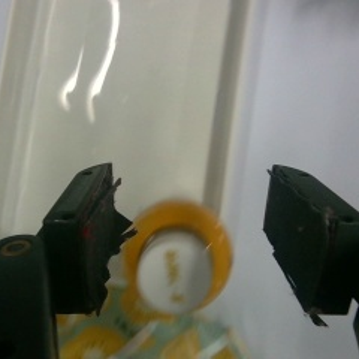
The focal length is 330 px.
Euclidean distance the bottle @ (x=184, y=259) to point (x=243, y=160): 18.1 centimeters
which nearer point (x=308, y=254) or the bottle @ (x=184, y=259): point (x=308, y=254)
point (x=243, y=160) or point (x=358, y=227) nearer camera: point (x=358, y=227)
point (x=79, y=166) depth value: 29.5 centimeters
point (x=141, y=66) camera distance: 29.9 centimeters
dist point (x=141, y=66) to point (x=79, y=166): 10.9 centimeters
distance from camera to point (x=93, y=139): 29.7 centimeters
